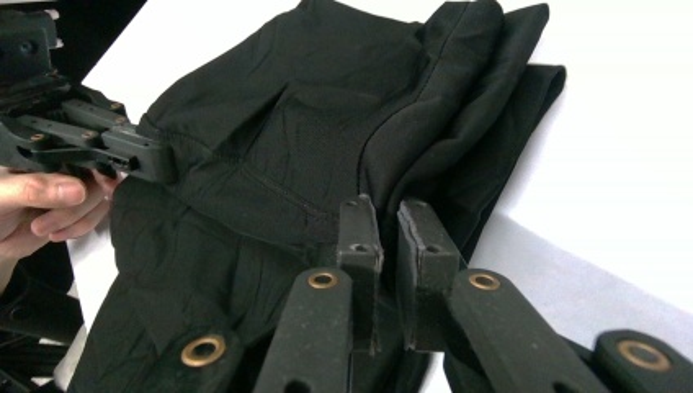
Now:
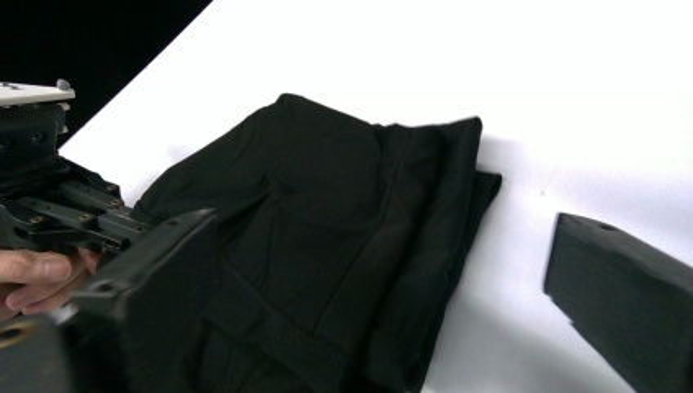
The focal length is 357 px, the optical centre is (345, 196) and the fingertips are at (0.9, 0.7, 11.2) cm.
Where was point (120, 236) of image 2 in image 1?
[127, 154]
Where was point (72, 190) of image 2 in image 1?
[75, 109]
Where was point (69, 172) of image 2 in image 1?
[70, 90]
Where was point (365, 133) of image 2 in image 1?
[402, 32]
